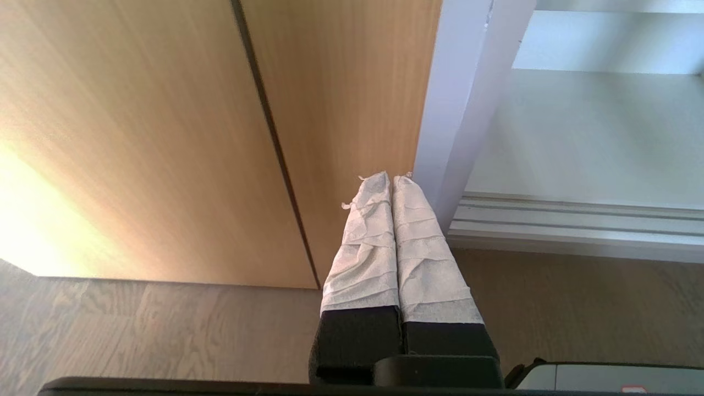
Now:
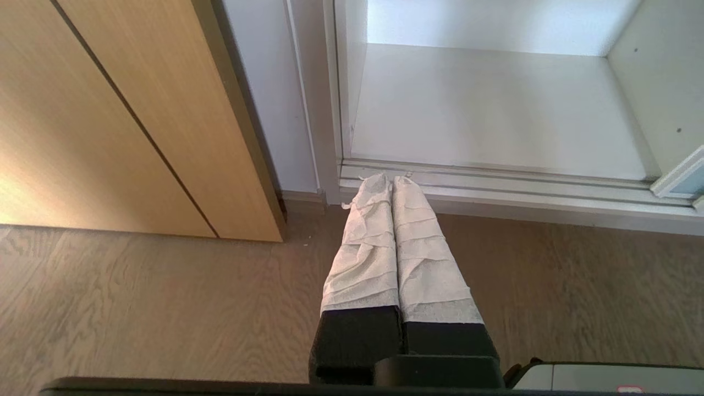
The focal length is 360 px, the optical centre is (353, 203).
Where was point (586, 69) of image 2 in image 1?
[680, 89]
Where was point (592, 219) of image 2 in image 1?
out of view
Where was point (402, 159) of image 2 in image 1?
[507, 195]
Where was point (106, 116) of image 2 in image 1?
[254, 183]
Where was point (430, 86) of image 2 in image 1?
[518, 112]
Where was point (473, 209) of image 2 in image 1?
[589, 249]
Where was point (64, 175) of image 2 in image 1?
[174, 236]
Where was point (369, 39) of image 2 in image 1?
hidden
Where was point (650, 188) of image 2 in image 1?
out of view
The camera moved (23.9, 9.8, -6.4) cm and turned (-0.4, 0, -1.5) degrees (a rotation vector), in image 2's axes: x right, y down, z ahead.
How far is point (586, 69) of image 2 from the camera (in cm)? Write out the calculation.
In image 1: (680, 89)
Lens distortion: small
Without the rotation = (680, 89) rotated by (0.4, 0, 1.5) degrees = (684, 95)
Parallax in x = 684 − 586 = 98 px
Pixels from centre = 684 − 353 = 331 px
Depth = (focal length × move right − pixels from centre × move ahead) / parallax = (360 × 23.9 − 331 × (-6.4)) / 98 = (8604 − (-2118.4)) / 98 = 10722.4 / 98 = 109.4 cm
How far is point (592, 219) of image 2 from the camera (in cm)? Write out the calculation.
In image 1: out of view, so can't triangulate
Depth ≈ 85.1 cm
